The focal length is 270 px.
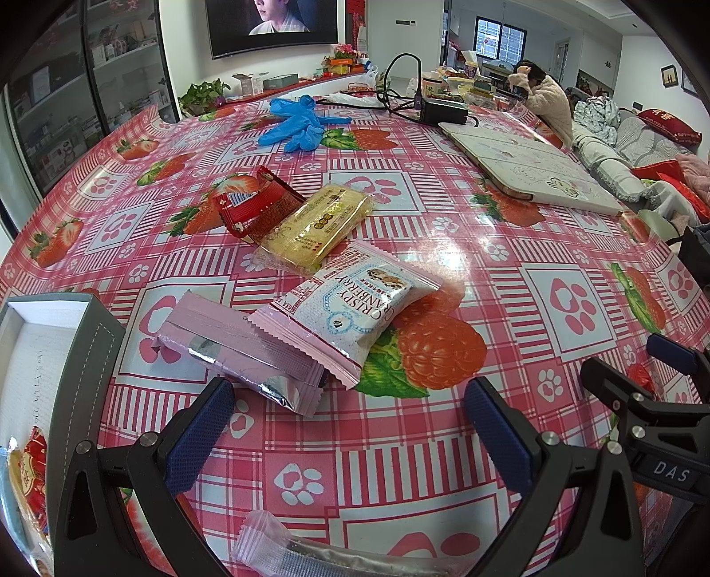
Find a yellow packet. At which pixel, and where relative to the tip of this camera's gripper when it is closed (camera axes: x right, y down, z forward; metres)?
[317,224], offset (-0.018, -0.081, 0.025)

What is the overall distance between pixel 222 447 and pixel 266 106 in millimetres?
527

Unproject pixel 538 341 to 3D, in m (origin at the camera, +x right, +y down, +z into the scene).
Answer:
(0.104, 0.021, 0.123)

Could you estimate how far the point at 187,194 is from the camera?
0.213 metres

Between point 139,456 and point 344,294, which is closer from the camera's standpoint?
point 139,456

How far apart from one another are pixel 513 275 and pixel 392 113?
0.347m

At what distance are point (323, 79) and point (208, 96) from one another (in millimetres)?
1269

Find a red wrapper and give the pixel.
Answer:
(255, 209)

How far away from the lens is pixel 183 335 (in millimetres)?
110

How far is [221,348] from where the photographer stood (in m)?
0.108

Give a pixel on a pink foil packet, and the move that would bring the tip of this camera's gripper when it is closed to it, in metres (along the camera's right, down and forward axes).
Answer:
[240, 351], offset (-0.046, -0.014, -0.022)

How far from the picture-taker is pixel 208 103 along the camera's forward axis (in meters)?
1.308

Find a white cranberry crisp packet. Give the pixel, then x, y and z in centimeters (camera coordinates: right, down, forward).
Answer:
(355, 306), at (0.3, 0.1, 11.1)

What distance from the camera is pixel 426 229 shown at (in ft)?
0.571

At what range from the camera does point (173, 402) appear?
0.106 metres

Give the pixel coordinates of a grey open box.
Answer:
(49, 355)

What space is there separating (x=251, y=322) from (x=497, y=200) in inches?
8.62

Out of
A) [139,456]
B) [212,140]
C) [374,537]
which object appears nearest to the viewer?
[139,456]

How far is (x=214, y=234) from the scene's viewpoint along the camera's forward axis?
0.568 ft

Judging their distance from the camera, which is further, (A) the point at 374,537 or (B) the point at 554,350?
(B) the point at 554,350

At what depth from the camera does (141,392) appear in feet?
0.348

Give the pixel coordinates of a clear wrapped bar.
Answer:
[320, 555]

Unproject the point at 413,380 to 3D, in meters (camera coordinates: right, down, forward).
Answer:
(0.029, 0.034, 0.115)
